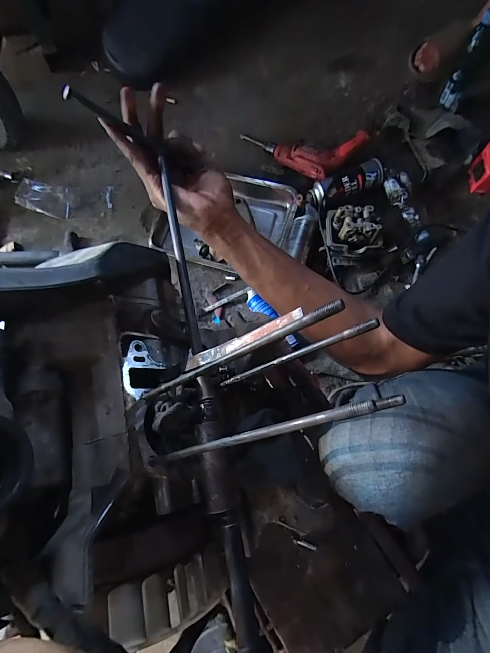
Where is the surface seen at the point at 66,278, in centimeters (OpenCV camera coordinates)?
(-12.8, -3.3, 23.1)

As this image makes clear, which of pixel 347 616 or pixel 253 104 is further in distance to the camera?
pixel 253 104

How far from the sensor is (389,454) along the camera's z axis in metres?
0.24

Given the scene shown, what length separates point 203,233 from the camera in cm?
36.3

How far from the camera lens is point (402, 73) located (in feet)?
3.09

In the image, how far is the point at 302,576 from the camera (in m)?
0.36

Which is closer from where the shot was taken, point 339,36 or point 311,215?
point 311,215

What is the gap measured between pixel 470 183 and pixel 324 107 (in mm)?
441

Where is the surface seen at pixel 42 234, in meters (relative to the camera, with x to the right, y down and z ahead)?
(-0.563, -0.252, 0.905)

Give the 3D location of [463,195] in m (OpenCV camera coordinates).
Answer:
(0.570, -0.338, 0.825)

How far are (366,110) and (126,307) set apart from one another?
0.99 m

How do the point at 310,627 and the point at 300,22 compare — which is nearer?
the point at 310,627

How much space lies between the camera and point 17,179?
95.3 centimetres

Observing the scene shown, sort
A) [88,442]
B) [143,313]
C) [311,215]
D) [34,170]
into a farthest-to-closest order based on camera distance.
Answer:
[34,170], [311,215], [143,313], [88,442]

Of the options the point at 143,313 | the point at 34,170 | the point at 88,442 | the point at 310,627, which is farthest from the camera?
the point at 34,170

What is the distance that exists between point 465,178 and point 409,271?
287 mm

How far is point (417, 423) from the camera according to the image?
255 mm

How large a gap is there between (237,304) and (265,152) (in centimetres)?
44.1

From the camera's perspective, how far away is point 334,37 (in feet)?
3.35

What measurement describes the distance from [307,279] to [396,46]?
3.877 feet

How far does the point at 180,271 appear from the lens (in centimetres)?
31.0

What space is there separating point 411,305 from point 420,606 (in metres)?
0.33

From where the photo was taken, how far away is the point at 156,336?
0.938ft
